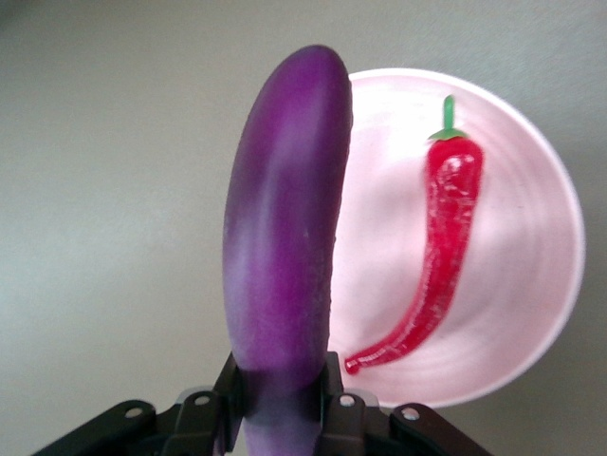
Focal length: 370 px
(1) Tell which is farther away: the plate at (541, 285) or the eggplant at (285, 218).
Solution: the plate
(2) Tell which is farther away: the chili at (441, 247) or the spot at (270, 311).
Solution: the chili at (441, 247)
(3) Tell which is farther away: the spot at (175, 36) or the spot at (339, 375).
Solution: the spot at (175, 36)
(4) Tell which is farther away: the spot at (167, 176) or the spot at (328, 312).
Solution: the spot at (167, 176)
